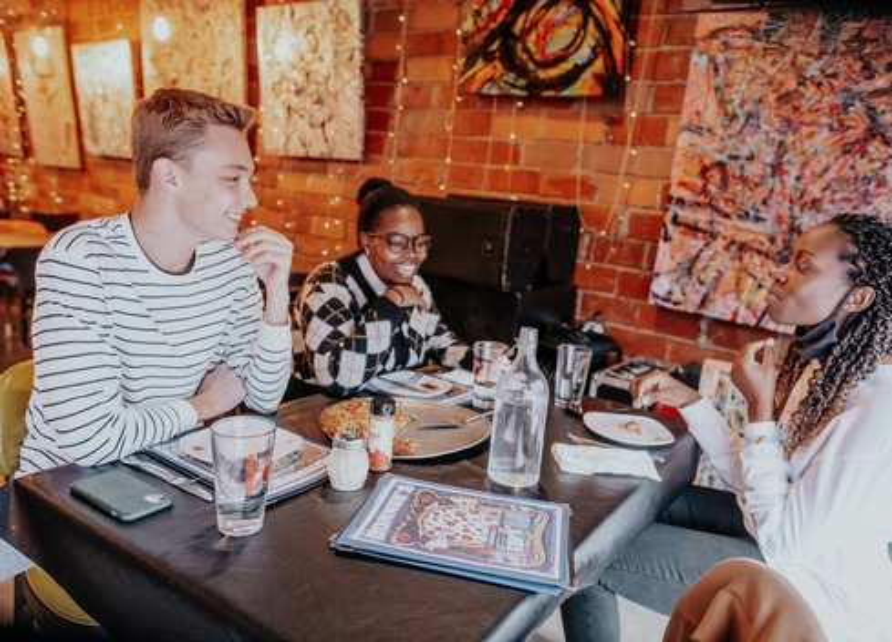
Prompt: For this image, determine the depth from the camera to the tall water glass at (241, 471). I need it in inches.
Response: I'd say 50.3 inches.

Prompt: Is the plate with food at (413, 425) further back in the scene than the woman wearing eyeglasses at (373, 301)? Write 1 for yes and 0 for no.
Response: 0

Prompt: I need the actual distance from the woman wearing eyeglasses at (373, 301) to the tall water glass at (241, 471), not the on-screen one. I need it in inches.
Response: That's roughly 41.6 inches.

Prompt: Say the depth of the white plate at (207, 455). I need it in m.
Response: The camera is 1.505 meters from the white plate at (207, 455).

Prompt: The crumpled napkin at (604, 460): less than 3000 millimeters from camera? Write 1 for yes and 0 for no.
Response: 1

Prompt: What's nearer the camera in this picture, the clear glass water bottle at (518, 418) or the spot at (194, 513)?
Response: Should be the spot at (194, 513).

